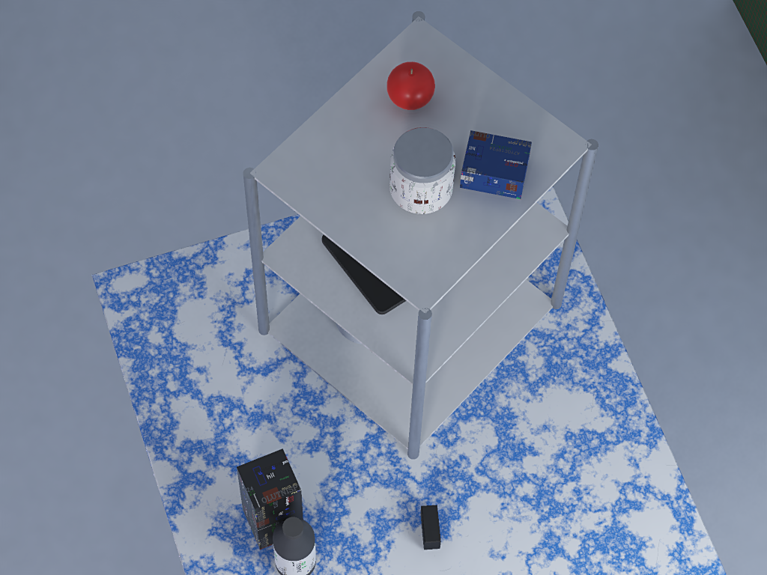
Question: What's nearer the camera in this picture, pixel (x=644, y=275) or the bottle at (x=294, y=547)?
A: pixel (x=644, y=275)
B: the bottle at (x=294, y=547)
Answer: B

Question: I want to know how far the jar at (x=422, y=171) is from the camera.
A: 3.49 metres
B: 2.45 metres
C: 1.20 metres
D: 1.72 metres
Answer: B

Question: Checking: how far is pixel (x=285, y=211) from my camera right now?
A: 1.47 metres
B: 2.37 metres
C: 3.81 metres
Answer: C

